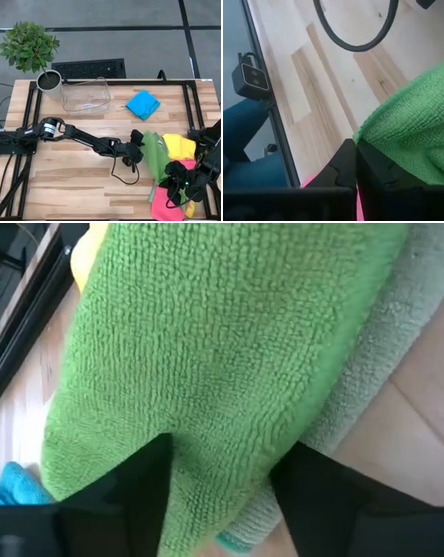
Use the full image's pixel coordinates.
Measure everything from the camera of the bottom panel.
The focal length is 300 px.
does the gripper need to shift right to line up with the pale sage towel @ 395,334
yep
